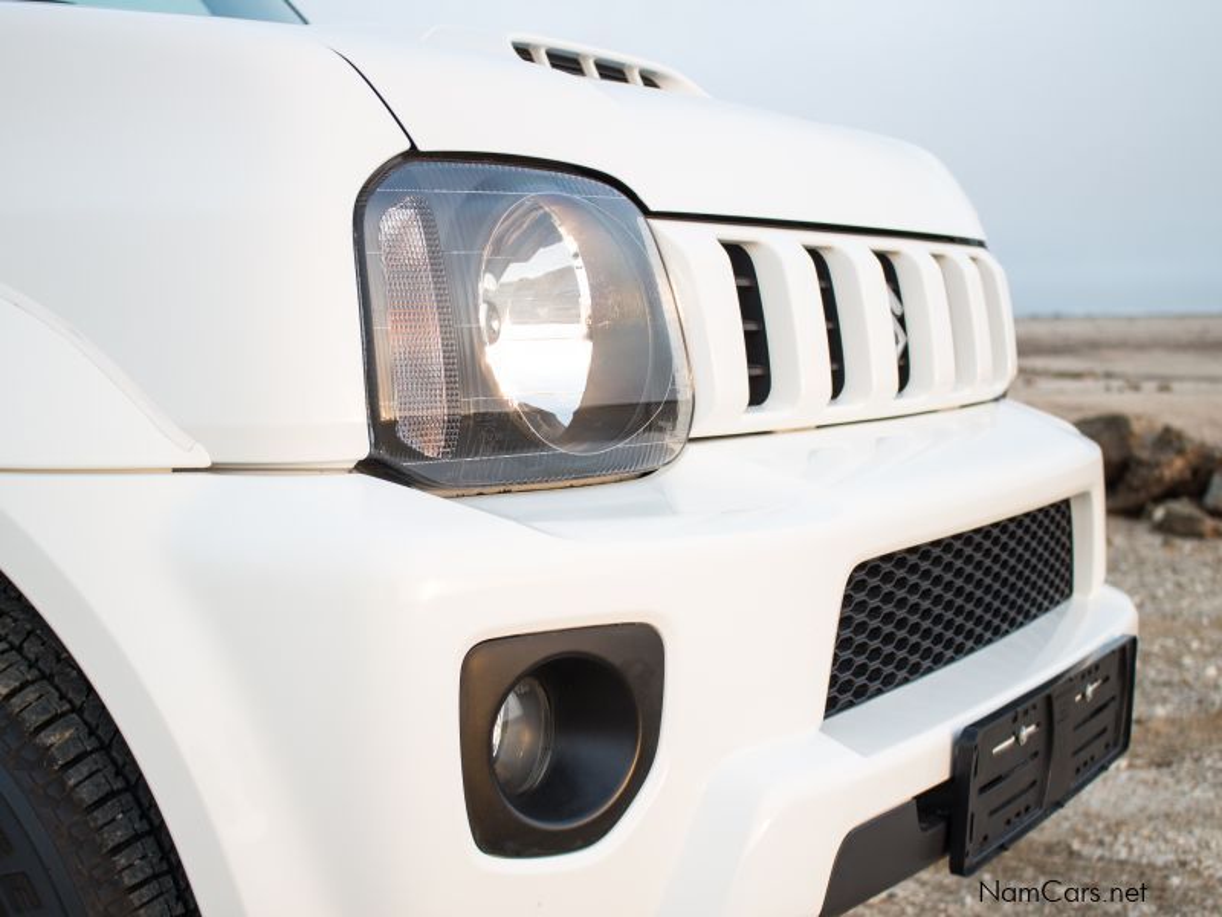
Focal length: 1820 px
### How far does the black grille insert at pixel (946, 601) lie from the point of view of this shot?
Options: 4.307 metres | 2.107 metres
2.107 metres

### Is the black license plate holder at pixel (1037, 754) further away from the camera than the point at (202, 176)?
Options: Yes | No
Yes

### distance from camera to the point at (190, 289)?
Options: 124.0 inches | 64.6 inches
64.6 inches

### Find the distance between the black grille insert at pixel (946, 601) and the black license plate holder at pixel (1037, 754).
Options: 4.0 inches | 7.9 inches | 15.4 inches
7.9 inches

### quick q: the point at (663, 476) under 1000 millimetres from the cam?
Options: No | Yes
No

